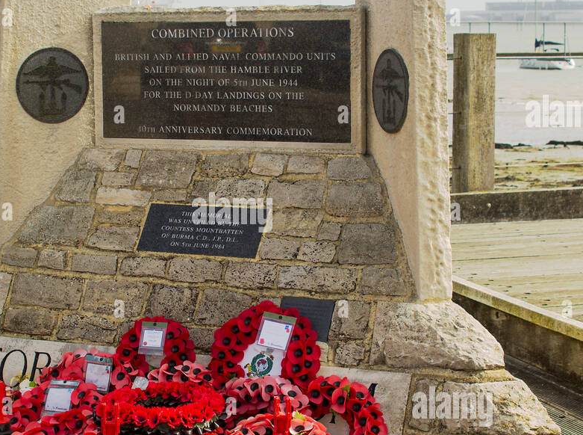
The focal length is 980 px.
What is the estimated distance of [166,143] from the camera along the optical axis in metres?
5.30

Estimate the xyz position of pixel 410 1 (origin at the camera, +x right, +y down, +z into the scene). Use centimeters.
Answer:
(53, -96, 444)

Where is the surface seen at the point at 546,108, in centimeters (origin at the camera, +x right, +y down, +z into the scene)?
(842, -362, 3320)

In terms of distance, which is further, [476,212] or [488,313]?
[476,212]

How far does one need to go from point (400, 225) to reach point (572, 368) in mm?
1692

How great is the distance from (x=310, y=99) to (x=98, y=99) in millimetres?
1187

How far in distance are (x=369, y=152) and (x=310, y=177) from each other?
1.07 feet

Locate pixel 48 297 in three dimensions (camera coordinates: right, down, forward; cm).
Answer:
(-127, 41, 505)

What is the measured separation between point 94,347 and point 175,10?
1814mm

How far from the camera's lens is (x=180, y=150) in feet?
17.3

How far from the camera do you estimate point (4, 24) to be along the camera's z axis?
5251 millimetres

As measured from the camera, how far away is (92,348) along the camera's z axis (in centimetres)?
489

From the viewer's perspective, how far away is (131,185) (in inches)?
205

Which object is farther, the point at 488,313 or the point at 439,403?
the point at 488,313

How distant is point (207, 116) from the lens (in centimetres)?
521

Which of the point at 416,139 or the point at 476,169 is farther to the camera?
the point at 476,169

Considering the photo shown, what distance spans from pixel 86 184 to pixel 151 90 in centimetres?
63

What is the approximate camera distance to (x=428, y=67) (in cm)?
446

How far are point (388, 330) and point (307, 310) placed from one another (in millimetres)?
414

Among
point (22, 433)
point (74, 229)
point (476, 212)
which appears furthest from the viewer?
point (476, 212)

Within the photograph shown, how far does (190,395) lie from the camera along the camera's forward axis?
4.38 metres

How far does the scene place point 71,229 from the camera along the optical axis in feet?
16.9

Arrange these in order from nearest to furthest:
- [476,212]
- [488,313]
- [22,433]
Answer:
1. [22,433]
2. [488,313]
3. [476,212]
